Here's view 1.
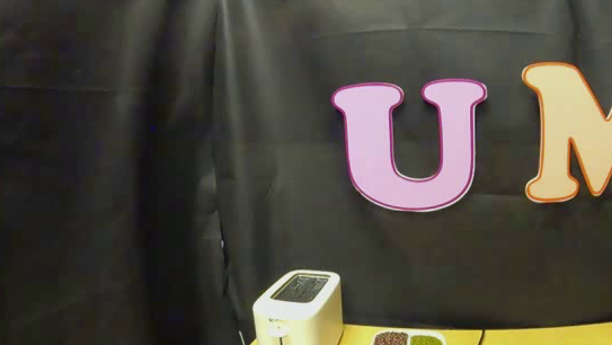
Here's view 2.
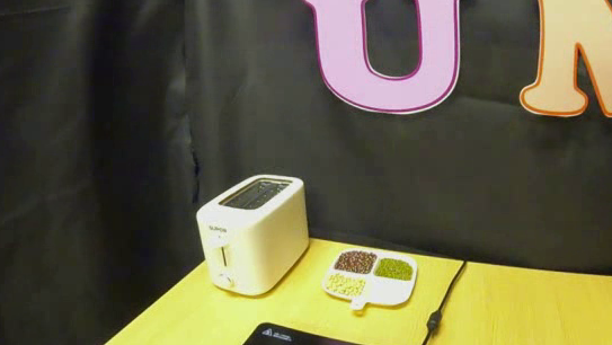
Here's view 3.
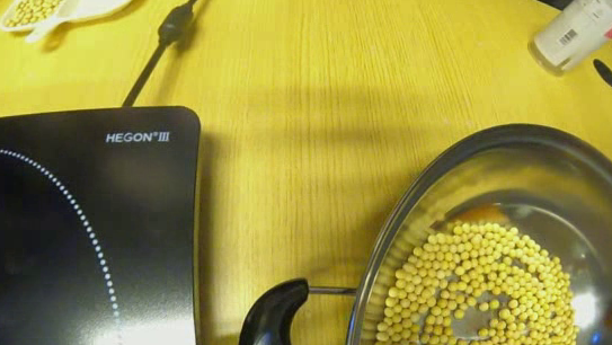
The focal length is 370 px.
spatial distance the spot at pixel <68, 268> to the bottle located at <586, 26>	44.1 centimetres
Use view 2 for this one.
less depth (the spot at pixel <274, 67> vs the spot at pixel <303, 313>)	the spot at pixel <303, 313>
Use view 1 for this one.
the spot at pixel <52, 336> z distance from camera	40.6 centimetres
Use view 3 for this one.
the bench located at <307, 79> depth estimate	24.5 centimetres
